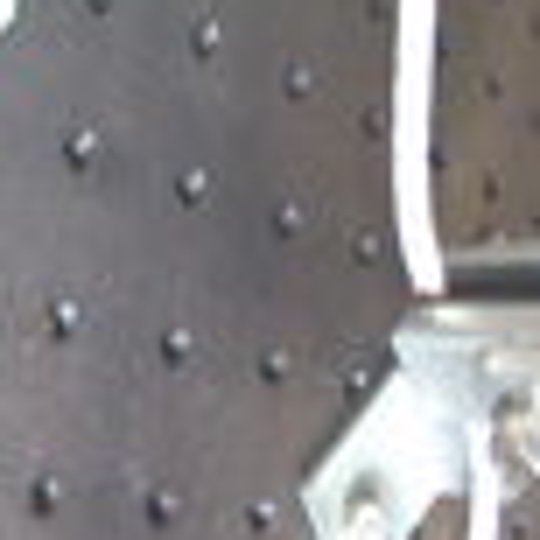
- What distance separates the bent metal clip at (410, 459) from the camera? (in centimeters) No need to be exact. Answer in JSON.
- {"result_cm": 17}
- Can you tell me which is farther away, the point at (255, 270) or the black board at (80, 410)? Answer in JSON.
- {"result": "point at (255, 270)"}
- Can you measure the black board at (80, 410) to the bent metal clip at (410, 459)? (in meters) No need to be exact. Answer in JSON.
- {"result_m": 0.08}
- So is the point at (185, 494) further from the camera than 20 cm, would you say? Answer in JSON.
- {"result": false}
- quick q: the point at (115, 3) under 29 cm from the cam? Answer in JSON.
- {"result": true}
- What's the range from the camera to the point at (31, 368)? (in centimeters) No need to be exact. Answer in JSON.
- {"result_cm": 12}
